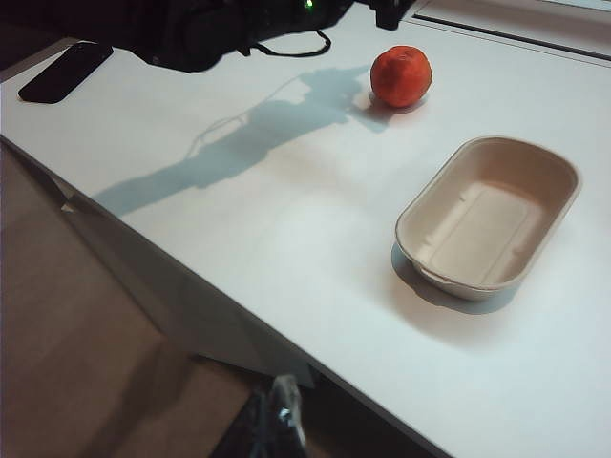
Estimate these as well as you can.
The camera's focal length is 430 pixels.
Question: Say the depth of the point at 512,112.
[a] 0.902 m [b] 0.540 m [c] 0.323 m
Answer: b

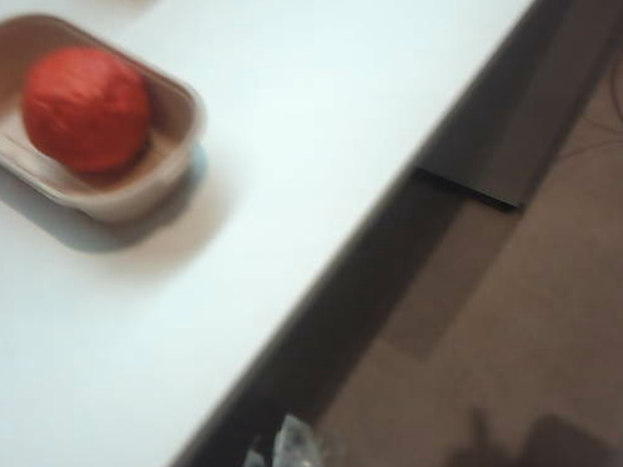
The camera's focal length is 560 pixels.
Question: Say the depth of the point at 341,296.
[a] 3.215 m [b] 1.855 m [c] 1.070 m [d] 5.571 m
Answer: c

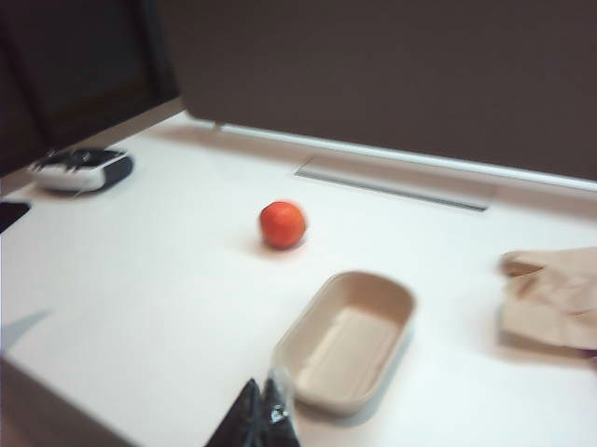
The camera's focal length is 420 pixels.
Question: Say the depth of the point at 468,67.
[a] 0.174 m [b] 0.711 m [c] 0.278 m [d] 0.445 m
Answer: b

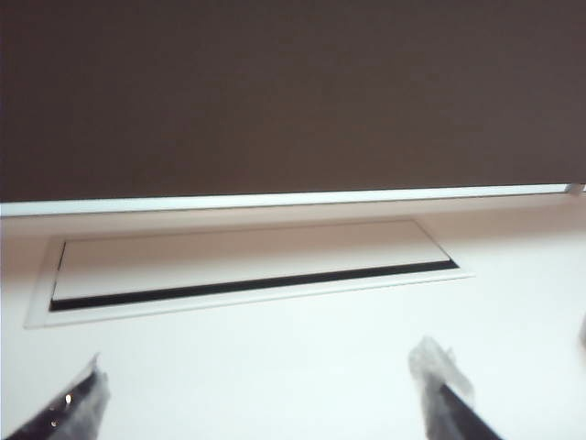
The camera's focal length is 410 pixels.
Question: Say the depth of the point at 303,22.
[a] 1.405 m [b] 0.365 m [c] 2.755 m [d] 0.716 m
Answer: b

